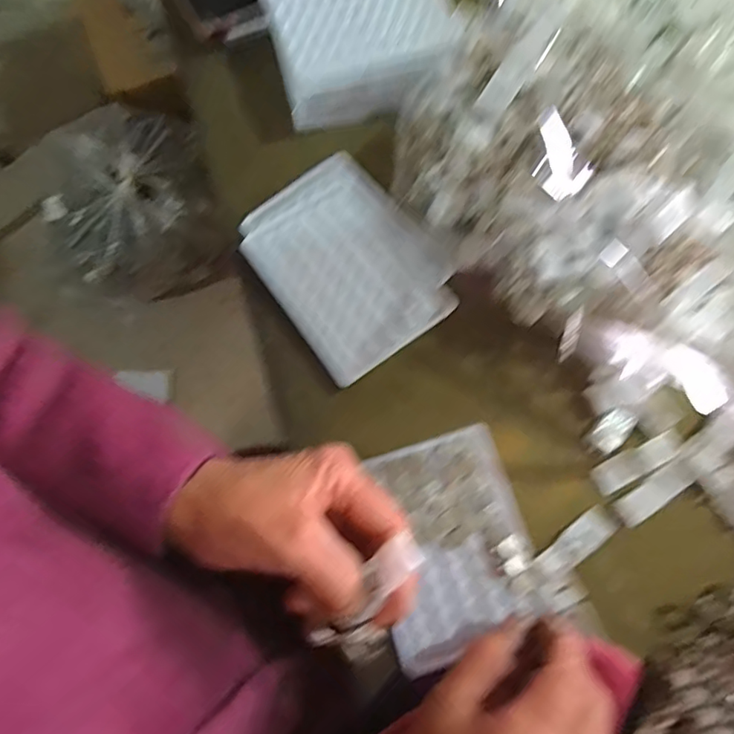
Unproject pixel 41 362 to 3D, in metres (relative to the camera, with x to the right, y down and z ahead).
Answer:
(-0.170, -0.002, 0.292)

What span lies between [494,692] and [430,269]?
0.26m

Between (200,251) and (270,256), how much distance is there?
714 millimetres

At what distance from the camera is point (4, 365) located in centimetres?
28.3

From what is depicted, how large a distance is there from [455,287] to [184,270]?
2.621ft

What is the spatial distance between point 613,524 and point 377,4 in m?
0.40

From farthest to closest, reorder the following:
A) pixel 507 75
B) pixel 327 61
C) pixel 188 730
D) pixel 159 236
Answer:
pixel 159 236 → pixel 327 61 → pixel 507 75 → pixel 188 730

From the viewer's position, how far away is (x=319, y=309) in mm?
386

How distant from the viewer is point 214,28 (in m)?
0.42

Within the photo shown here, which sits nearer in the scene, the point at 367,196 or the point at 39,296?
the point at 367,196

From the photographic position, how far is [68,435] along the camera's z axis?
0.27 m

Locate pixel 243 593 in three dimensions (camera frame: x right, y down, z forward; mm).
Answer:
(-98, 179, 441)

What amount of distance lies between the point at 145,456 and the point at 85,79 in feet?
4.16

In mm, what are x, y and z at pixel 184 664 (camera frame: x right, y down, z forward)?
(-91, 149, 280)

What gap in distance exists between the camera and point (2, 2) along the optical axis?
1.28 meters

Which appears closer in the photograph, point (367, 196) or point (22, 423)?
point (22, 423)

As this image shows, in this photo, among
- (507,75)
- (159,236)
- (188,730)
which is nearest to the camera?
(188,730)

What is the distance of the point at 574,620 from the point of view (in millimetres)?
346

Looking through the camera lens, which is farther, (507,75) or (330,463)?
(507,75)

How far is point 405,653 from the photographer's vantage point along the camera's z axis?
33.9cm

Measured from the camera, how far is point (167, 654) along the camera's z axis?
274 millimetres

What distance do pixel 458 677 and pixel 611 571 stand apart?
0.14 meters

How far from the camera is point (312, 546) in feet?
0.85
